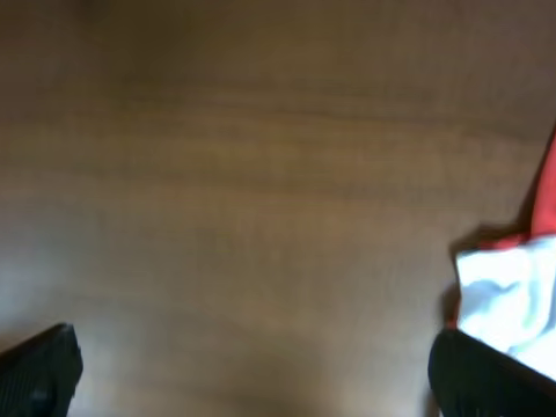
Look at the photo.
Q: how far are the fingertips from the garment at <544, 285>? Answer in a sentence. The gap from the gripper tips to the garment at <544, 285> is around 28.0 cm.
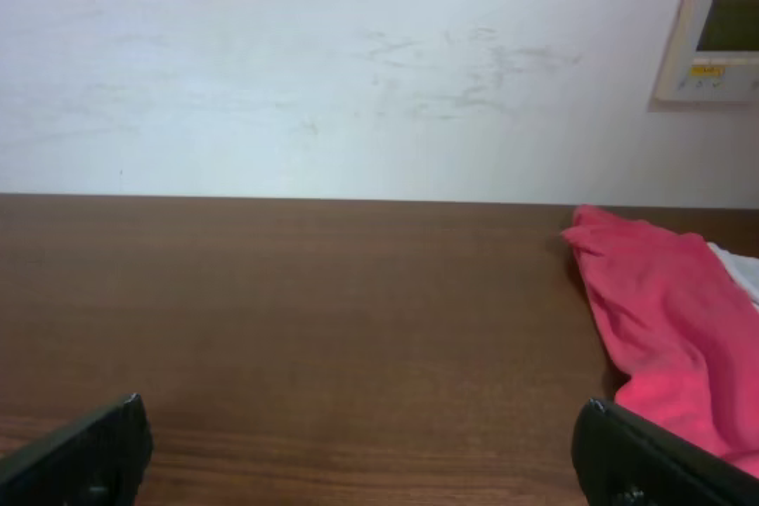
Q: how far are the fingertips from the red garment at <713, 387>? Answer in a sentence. The gap from the gripper tips to the red garment at <713, 387> is around 33.0 cm.
